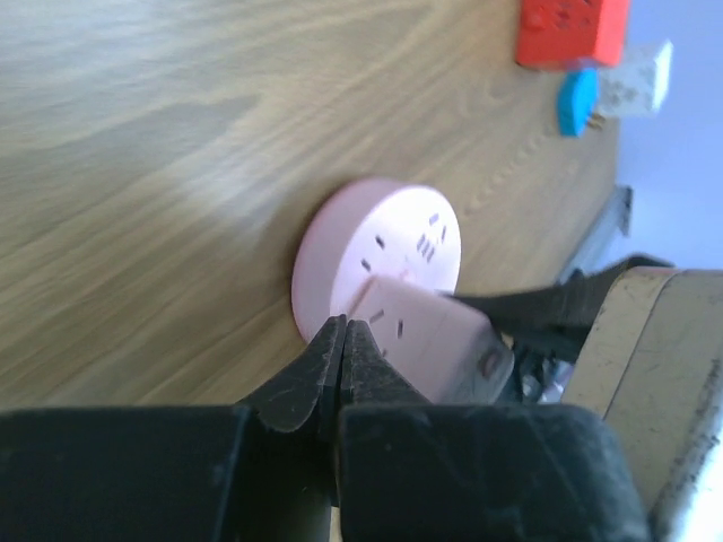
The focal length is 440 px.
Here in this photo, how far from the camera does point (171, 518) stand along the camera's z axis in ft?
0.095

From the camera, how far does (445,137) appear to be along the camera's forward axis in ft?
0.938

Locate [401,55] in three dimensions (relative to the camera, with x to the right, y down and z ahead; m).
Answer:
(0.020, -0.120, 0.238)

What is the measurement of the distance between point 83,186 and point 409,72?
17.9 cm

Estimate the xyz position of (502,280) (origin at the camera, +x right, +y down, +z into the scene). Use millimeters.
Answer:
(126, 3, 404)

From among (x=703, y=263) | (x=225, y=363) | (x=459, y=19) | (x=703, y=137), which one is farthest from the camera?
(x=703, y=263)

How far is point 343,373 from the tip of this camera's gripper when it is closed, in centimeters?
5.4

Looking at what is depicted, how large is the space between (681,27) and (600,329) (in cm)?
62.1

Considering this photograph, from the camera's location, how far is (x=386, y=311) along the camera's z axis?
7.53 inches

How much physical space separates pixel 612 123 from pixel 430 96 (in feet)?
1.455

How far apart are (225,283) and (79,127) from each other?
76mm

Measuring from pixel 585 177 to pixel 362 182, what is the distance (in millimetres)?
424

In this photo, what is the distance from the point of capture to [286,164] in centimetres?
19.4

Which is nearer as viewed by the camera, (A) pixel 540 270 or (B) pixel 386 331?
(B) pixel 386 331

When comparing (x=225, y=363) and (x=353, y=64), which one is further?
(x=353, y=64)

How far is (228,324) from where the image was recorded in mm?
188

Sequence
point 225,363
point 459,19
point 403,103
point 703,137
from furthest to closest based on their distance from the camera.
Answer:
1. point 703,137
2. point 459,19
3. point 403,103
4. point 225,363

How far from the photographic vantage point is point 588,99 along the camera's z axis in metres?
0.435

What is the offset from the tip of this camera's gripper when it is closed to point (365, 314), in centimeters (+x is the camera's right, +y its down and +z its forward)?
(0.6, 0.0, 4.8)

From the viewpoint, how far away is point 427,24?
0.249 meters

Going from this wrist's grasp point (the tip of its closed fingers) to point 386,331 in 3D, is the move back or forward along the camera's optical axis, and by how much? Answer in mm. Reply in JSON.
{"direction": "forward", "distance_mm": 37}

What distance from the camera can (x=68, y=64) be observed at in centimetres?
12.8

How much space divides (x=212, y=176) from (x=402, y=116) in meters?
0.123

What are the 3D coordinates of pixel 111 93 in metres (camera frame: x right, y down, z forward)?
(-0.080, -0.058, 0.137)

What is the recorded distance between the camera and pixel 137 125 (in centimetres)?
14.5

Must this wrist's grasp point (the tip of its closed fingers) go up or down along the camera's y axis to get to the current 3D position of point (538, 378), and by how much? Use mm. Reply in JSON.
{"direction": "down", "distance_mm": 101}

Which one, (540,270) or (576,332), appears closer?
(576,332)
